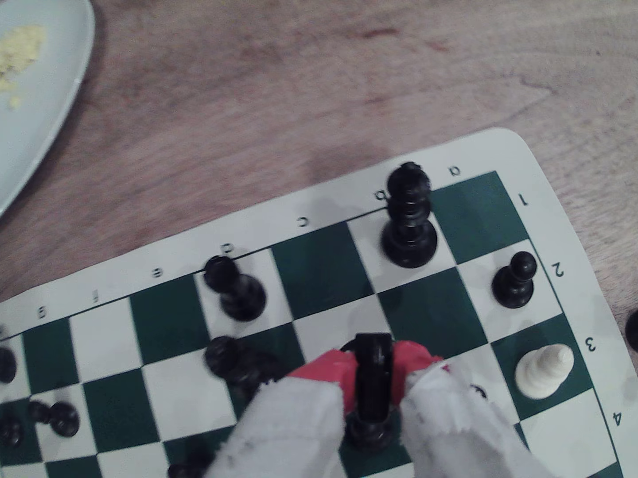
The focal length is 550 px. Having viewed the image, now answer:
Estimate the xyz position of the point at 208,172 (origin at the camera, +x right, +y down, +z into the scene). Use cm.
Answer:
(-5.6, -3.4, 27.1)

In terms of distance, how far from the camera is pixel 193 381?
22.9 centimetres

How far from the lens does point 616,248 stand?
22.4 cm

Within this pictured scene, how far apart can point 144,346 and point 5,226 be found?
0.440 ft

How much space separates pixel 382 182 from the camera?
10.02 inches

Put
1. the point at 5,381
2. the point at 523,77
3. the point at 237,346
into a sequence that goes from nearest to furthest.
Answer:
the point at 237,346
the point at 5,381
the point at 523,77

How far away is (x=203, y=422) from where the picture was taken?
0.221 meters

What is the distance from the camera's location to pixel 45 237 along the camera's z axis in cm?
27.3

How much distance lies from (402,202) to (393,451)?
9.9 cm

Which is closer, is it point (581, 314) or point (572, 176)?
point (581, 314)

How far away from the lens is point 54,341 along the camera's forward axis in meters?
0.246

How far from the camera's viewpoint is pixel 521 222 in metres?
0.236

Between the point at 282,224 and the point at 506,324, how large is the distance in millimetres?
111

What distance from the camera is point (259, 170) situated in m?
0.267

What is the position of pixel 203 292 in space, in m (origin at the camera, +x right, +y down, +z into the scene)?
(-0.053, 0.024, 0.245)

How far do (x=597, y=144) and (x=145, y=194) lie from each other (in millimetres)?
237

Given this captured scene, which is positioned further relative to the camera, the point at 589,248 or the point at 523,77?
the point at 523,77

